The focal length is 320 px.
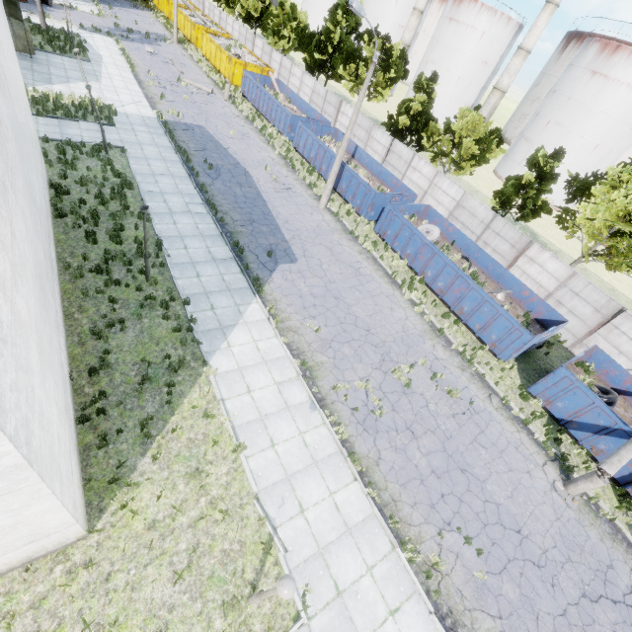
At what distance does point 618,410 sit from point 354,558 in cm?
1486

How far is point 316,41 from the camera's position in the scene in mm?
35438

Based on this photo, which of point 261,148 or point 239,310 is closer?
point 239,310

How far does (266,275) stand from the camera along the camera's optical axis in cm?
1543

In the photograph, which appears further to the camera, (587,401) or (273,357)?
(587,401)

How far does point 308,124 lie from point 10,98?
23.5 metres

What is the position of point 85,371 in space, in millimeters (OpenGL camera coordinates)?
(-7006, -1695, -9602)

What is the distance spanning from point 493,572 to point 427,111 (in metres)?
36.4

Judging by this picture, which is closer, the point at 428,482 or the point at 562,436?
the point at 428,482

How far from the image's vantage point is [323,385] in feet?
39.6

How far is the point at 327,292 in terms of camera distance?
16016 millimetres

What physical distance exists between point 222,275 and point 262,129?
20450 mm

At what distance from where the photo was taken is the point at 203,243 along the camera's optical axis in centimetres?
1555

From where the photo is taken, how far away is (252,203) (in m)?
19.7

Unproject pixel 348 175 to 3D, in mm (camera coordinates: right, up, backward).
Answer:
(2382, 10444, -23453)

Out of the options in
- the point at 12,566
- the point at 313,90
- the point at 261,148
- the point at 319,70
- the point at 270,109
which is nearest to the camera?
the point at 12,566

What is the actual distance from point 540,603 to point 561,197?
172ft

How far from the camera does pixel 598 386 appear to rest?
15680mm

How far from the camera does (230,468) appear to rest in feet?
29.7

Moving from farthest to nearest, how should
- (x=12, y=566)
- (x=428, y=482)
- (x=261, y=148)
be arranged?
1. (x=261, y=148)
2. (x=428, y=482)
3. (x=12, y=566)

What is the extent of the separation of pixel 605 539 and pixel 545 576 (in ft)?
12.1

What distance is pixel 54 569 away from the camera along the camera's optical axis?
21.9 ft

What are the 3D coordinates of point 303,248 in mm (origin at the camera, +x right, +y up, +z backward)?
(-707, 3873, -18094)
